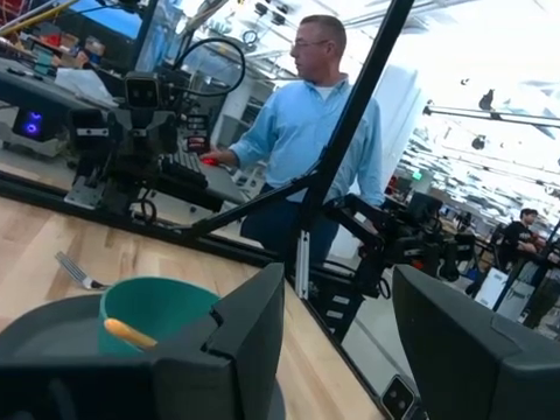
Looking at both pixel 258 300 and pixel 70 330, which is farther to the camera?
pixel 70 330

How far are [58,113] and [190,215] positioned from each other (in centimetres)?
29.6

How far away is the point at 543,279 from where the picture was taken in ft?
9.236

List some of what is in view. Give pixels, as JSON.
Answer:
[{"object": "light blue shirt", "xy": [308, 128]}]

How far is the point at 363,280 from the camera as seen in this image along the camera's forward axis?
93.1 centimetres

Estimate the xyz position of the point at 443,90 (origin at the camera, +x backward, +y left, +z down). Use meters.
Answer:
(-3.784, -1.692, -1.233)

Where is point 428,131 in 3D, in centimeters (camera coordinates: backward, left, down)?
(-406.1, -164.2, -86.8)

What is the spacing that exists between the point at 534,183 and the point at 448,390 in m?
4.408

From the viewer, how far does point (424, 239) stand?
2.835 ft

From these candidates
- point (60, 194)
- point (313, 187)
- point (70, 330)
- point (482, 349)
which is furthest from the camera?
point (313, 187)

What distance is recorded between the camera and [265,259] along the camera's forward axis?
653 mm

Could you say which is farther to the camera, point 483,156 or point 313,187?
point 483,156

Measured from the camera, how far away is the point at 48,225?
17.82 inches

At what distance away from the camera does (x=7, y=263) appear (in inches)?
14.48

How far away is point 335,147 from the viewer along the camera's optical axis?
0.728 metres

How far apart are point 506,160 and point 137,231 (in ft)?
13.734

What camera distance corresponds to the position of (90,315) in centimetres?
35.1

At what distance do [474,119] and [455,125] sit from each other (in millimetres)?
191
